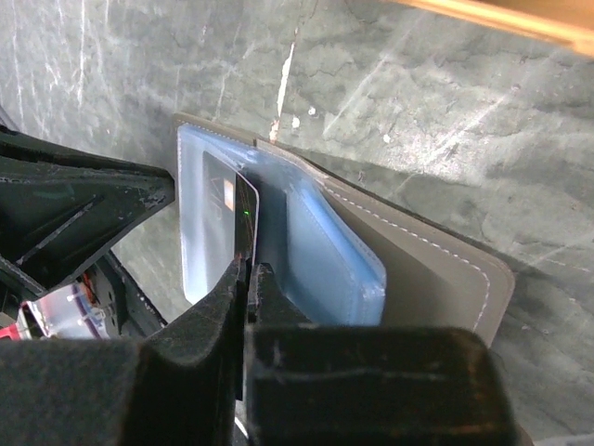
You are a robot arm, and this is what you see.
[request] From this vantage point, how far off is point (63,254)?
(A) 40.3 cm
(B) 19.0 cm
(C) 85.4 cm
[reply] B
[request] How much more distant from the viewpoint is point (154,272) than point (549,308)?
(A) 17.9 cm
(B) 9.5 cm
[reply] A
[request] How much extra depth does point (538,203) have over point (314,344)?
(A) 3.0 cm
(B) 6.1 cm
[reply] B
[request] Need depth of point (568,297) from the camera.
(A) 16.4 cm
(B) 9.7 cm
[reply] B
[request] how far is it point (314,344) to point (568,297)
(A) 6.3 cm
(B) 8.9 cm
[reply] B
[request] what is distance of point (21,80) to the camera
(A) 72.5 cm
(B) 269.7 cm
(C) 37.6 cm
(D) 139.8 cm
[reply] C
